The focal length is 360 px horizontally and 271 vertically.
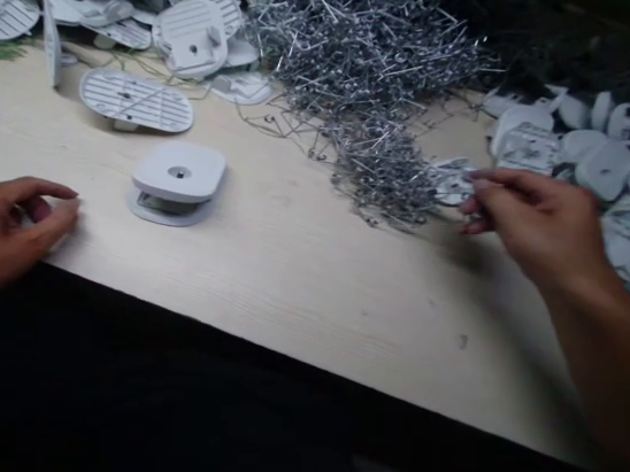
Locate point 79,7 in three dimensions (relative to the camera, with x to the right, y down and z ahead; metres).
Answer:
(-0.269, -0.347, 0.327)

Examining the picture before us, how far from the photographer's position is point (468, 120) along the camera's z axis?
594 millimetres

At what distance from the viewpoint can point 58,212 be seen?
26.9 cm

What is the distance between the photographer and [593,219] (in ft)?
1.064

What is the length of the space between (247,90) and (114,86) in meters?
0.168

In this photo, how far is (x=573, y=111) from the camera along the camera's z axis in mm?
598

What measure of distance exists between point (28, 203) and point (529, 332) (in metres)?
0.531

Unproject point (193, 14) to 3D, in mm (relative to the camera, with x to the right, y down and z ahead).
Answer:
(-149, -367, 383)

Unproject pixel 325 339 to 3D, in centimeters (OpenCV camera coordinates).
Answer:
(0.4, 12.2, 37.0)

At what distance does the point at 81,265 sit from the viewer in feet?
0.986

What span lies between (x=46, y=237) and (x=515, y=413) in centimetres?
46.6

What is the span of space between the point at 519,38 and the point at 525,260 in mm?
529

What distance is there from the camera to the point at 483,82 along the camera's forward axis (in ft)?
1.923

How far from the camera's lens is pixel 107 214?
32.3 cm

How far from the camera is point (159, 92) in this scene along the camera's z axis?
373 mm

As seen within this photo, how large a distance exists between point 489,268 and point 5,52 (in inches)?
25.87

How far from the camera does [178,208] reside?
1.134 ft
